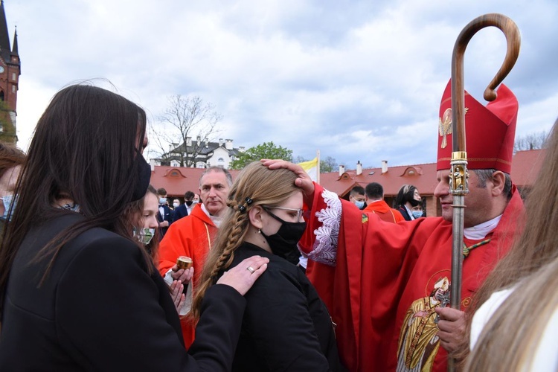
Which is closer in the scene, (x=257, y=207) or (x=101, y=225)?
(x=101, y=225)

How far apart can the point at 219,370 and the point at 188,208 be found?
30.2ft

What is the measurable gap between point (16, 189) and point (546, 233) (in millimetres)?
1548

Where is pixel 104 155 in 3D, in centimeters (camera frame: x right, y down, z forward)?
(-56, -10, 126)

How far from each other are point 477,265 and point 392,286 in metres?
0.51

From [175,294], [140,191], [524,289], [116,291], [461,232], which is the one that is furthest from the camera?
[175,294]

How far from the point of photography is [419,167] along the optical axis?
28141 mm

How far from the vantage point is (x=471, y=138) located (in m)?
2.29

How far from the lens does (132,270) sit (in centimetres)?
106

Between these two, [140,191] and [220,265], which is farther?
[220,265]

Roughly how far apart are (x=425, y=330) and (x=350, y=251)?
0.59 metres

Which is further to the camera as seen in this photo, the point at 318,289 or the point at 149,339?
the point at 318,289

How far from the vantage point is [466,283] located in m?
2.08

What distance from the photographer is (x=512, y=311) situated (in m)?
0.62

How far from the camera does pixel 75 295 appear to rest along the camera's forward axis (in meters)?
0.99

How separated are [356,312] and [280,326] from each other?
958mm

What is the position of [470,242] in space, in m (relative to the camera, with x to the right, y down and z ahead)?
(1.11, 0.33, 2.26)

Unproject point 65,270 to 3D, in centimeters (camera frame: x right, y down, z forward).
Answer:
(-55, 22, 101)

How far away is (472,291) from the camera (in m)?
2.00

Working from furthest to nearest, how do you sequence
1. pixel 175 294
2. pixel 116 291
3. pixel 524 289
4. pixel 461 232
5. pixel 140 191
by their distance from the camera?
pixel 175 294 > pixel 461 232 > pixel 140 191 > pixel 116 291 > pixel 524 289

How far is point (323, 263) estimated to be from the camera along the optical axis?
250 centimetres

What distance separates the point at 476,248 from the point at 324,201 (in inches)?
35.4

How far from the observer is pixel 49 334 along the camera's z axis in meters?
1.01
